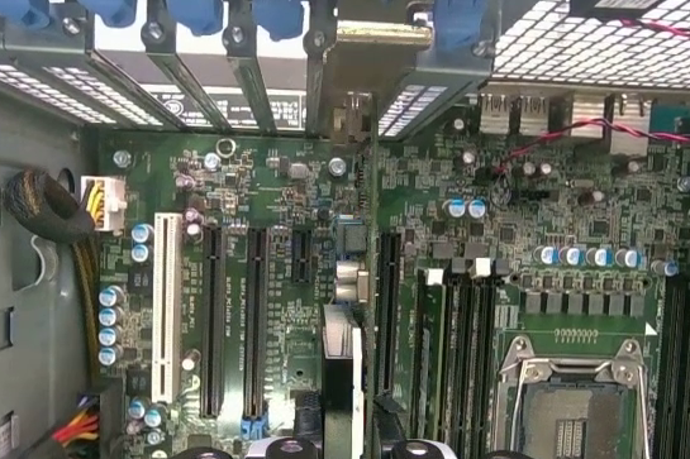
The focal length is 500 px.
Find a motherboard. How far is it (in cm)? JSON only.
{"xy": [498, 288], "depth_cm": 24.0}
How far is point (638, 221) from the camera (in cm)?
24.2
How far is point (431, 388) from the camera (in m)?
0.241
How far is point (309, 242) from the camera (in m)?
0.233
